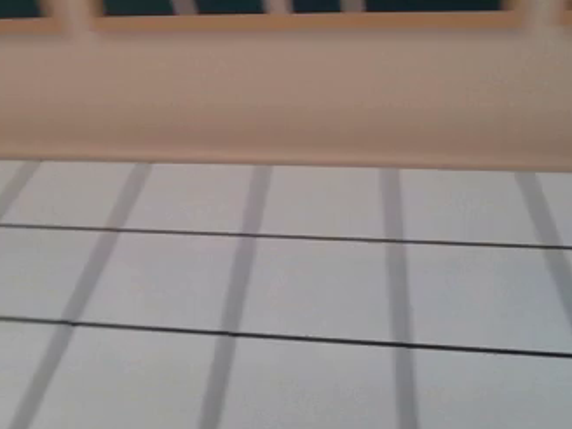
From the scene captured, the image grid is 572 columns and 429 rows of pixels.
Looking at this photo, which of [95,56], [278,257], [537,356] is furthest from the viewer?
[95,56]

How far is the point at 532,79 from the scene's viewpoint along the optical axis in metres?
0.55

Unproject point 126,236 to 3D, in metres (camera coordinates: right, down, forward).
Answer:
(-0.115, 0.016, 0.486)

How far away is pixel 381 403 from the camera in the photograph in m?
0.36

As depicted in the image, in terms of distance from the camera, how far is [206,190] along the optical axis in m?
0.54

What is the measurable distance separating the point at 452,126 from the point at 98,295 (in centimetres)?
31.4

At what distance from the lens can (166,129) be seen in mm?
596

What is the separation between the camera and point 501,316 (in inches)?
16.43

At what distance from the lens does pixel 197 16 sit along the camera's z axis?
543 mm

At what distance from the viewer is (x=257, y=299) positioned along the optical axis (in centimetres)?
42.9

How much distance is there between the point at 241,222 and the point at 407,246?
11.7 centimetres

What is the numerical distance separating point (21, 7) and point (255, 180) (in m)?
0.24

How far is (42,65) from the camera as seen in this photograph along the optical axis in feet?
1.88

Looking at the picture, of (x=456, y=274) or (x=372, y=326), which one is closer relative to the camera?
(x=372, y=326)

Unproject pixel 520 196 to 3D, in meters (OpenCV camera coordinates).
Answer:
(0.169, -0.012, 0.526)

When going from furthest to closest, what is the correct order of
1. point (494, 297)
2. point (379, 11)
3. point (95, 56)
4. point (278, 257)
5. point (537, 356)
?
point (95, 56) → point (379, 11) → point (278, 257) → point (494, 297) → point (537, 356)

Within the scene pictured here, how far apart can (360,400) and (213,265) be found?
0.470 feet

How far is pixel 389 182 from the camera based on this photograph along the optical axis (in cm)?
54.4

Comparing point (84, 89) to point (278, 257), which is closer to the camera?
point (278, 257)

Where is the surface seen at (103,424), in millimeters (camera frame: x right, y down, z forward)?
(-94, 109, 344)

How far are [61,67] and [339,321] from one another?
332 millimetres

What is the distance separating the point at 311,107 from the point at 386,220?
128 millimetres

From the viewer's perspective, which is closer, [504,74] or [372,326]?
[372,326]
